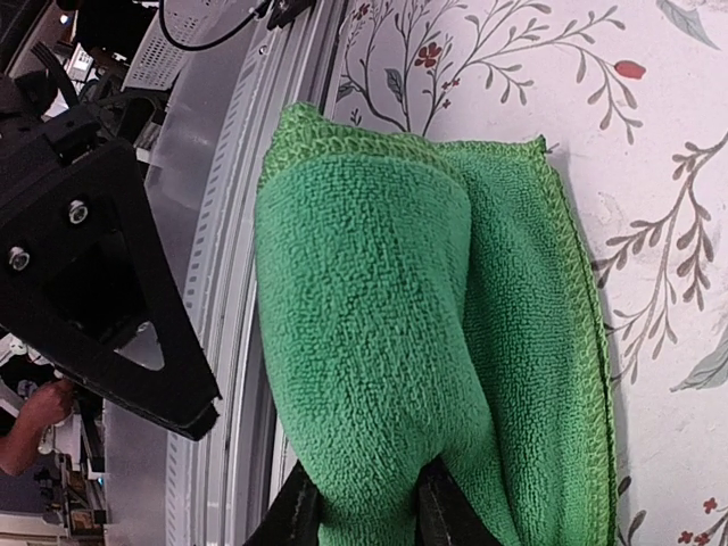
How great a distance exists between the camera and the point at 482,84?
0.453ft

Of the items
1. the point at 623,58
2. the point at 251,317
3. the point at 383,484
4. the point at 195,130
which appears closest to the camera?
the point at 383,484

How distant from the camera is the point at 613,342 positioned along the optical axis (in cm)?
8.9

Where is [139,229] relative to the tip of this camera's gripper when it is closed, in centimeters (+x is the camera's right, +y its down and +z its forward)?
(-6.4, -6.4, 0.1)

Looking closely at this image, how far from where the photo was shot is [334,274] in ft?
0.251

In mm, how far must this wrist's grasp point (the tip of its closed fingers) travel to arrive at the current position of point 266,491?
153

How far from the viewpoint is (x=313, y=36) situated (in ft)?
0.843

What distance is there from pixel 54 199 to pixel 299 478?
0.316 ft

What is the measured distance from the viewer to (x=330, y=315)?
0.249 ft

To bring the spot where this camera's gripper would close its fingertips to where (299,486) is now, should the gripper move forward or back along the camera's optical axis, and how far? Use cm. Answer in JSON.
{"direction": "back", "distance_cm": 1.9}

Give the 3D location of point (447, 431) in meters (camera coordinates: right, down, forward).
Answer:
(0.017, 0.035, 0.077)

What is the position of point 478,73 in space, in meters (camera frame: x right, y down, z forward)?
(0.046, -0.081, 0.141)

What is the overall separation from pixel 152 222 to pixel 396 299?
0.234 ft

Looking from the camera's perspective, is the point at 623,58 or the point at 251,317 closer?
the point at 623,58

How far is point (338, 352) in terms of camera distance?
7.5 centimetres

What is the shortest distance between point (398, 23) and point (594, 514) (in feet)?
0.763

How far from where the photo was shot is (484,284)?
0.350ft

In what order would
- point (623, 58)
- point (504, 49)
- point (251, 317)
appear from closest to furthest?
point (623, 58), point (504, 49), point (251, 317)

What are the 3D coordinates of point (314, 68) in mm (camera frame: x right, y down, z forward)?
(-35, -138, 241)

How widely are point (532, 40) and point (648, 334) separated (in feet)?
0.378

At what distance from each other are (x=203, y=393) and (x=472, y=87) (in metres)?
0.145

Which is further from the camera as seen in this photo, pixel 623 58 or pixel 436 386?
pixel 623 58

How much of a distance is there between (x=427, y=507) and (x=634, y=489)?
5.8 centimetres

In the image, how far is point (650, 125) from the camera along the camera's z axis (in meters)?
0.090

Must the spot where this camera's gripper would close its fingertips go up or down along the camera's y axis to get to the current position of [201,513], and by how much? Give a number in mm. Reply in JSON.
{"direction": "down", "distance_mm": 125}

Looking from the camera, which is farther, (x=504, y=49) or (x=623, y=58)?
(x=504, y=49)

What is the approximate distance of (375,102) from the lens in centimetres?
18.3
